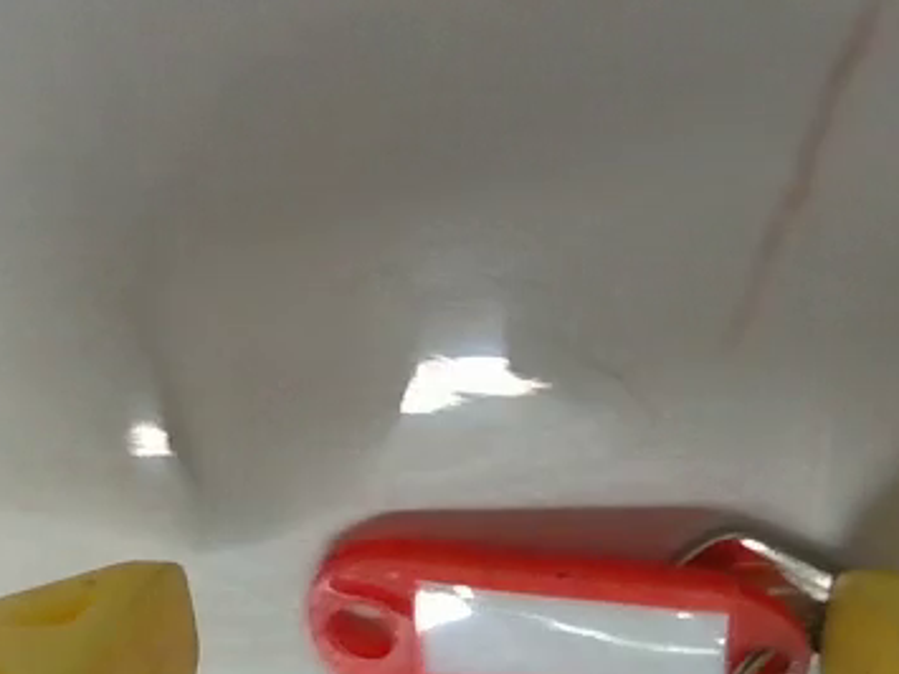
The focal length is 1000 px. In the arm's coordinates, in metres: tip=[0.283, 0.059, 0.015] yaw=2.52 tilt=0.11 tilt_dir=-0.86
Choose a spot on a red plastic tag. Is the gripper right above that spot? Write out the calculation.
Red plastic tag: at (553, 632)
Where the gripper would land: (510, 610)
Gap right in the picture ≈ 0.005 m
Gap up in the picture ≈ -0.003 m
Picture right, in the arm's axes = (cos(yaw), sin(yaw)) = (cos(2.52), sin(2.52)) = (-0.813, 0.582)
Picture up, in the arm's axes = (-sin(yaw), cos(yaw)) = (-0.582, -0.813)
Move = gap right × picture right + gap up × picture up = 0.005 × (-0.813, 0.582) + (-0.003) × (-0.582, -0.813) = (-0.002, 0.005) m
New position = tip + move = (0.283, 0.059) + (-0.002, 0.005) = (0.281, 0.064) m
Distance to move = √((-0.002)² + 0.005²) = 0.005 m
Lined up (within 0.02 m)? 0.005 < 0.02, so yes
